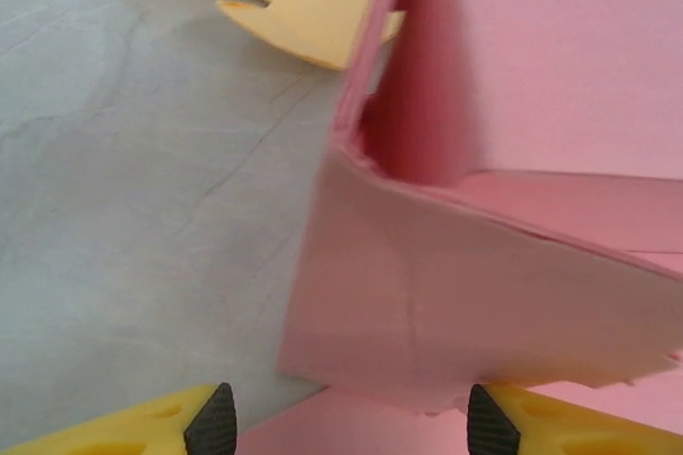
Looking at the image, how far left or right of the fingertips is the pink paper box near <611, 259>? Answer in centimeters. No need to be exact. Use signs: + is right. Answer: +3
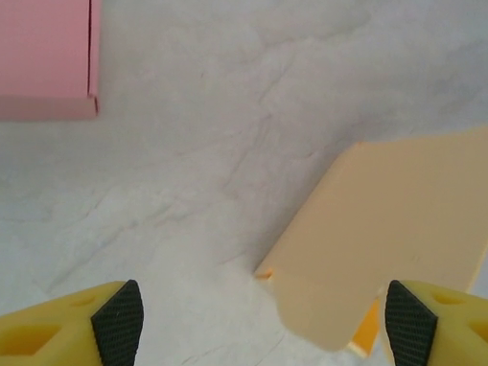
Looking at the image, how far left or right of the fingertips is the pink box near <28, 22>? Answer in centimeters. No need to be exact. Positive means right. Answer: -17
